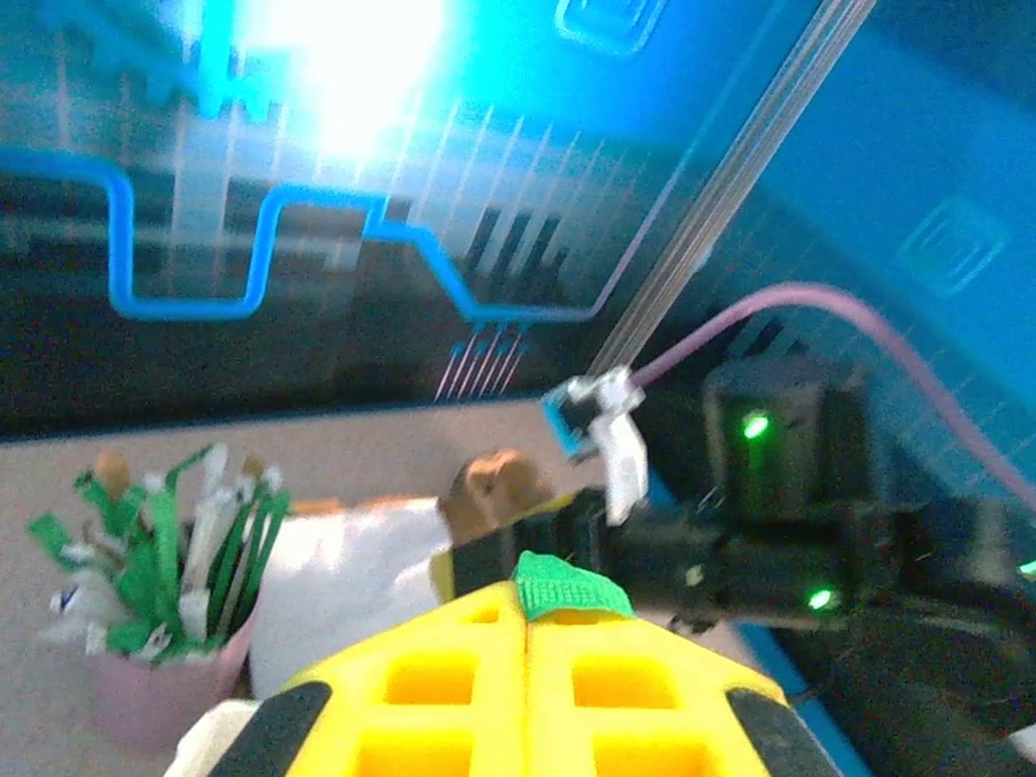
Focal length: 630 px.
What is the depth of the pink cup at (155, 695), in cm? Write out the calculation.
True size: about 10.5 cm
Opposite edges: (92, 715), (240, 670)
Apparent size = sqrt((240 - 92)^2 + (715 - 670)^2) = 155 px
Depth = focal length * true size / apparent size = 630 * 10.5 / 155 = 42.7 cm
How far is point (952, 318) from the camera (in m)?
0.629
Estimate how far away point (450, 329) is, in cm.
80.0
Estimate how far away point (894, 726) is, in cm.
69.7
